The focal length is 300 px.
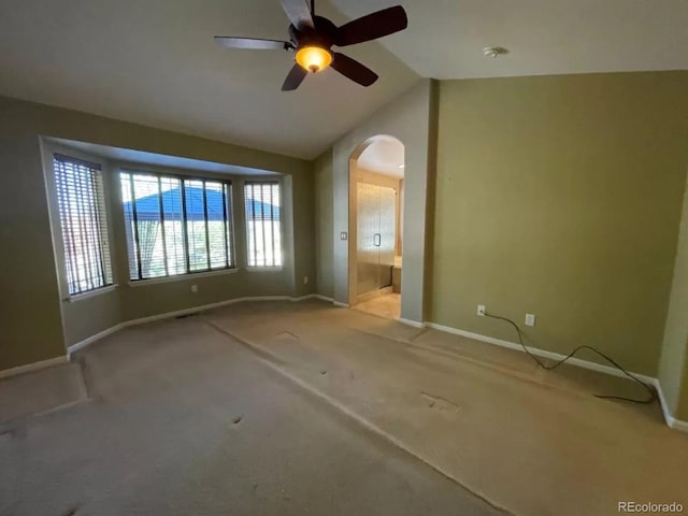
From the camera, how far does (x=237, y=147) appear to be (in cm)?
419

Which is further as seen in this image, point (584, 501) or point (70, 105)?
point (70, 105)

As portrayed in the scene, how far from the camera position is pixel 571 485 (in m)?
1.62

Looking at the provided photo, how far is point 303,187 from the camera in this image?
508 centimetres

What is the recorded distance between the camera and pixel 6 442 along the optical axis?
1928 mm

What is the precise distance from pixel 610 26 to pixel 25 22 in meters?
3.85

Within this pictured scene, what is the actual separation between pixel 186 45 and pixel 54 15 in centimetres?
79

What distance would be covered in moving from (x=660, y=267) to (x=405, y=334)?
2.38 metres

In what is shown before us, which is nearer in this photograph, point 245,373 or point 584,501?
point 584,501

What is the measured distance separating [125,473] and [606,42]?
4.17 metres

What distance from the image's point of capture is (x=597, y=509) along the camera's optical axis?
1495 mm

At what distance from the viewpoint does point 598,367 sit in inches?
112

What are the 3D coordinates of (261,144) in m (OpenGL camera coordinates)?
(-1.18, 1.62, -4.29)

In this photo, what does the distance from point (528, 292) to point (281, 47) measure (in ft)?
10.4

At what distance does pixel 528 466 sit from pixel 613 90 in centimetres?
303

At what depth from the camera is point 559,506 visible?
1503mm

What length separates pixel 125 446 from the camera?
1896 mm

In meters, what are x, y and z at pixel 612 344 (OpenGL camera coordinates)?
(2.47, -0.80, -2.76)

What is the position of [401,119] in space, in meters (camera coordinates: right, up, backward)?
(0.72, 1.74, -3.79)

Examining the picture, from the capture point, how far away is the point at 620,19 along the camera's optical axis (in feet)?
6.11

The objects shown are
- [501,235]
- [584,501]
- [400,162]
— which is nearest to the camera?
[584,501]

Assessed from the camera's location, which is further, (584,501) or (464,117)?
(464,117)

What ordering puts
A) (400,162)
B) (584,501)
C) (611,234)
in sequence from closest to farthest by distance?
(584,501) < (611,234) < (400,162)
